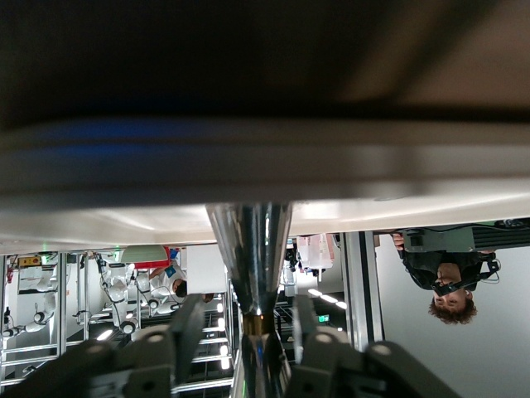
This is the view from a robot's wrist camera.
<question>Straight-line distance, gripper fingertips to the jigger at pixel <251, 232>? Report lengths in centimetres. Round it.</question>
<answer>The fingertips are 8 centimetres from the jigger at pixel <251, 232>.</answer>
